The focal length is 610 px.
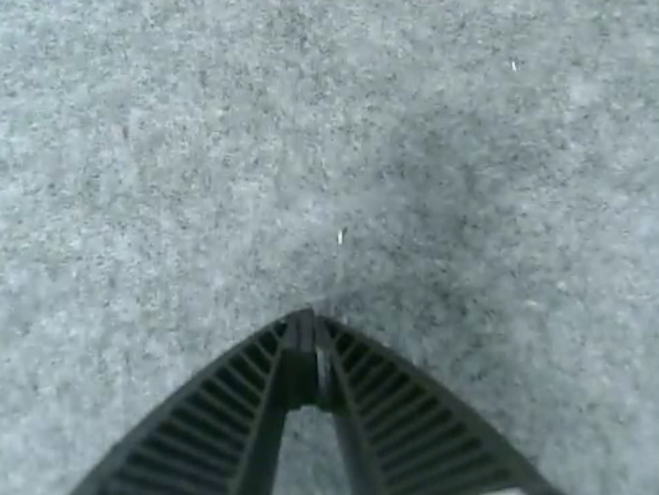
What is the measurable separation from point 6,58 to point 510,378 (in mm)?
178

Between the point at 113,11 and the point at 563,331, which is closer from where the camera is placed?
the point at 563,331

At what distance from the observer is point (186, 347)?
163 mm

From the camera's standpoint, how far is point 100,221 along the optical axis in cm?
17.4

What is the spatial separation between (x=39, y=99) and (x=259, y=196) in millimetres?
74

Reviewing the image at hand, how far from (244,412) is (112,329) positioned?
76mm

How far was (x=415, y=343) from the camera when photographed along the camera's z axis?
164mm

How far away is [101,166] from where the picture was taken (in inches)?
7.06

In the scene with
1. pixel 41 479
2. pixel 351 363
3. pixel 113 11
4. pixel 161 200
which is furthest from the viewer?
pixel 113 11

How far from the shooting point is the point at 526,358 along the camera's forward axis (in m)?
0.16

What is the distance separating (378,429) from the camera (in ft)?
0.31

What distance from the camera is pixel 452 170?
0.595 ft

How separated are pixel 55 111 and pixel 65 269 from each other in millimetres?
50

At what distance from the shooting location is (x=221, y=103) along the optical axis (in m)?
0.19

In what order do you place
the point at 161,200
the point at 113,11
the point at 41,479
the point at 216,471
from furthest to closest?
the point at 113,11 → the point at 161,200 → the point at 41,479 → the point at 216,471

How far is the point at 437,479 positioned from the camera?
3.28 inches

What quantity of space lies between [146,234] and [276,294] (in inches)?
1.61

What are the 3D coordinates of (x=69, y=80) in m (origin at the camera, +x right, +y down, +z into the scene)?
(-0.080, -0.051, 0.189)

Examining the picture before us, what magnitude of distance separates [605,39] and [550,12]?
2.0 cm

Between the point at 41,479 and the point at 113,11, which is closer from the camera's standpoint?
the point at 41,479

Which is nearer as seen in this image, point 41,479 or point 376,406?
point 376,406

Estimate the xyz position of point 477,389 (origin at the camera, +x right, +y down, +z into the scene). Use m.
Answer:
(0.039, 0.037, 0.161)

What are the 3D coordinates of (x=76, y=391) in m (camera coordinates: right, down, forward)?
(-0.064, 0.036, 0.159)
